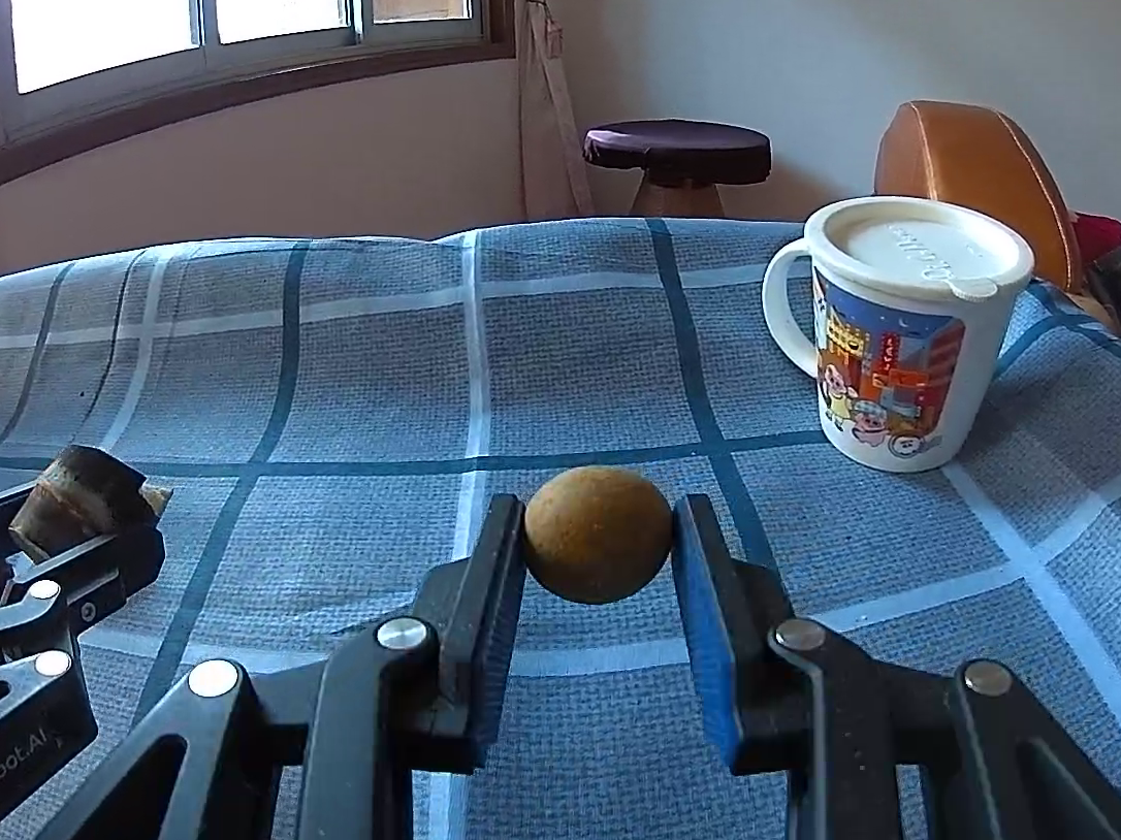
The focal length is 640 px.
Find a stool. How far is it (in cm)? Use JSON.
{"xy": [678, 161], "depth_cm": 184.1}
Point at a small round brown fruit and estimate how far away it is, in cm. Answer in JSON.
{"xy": [598, 549], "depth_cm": 10.6}
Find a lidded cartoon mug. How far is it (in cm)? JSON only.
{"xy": [907, 342], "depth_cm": 21.3}
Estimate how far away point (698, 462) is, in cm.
26.3
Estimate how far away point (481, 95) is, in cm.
204.2
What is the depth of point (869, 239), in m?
0.248
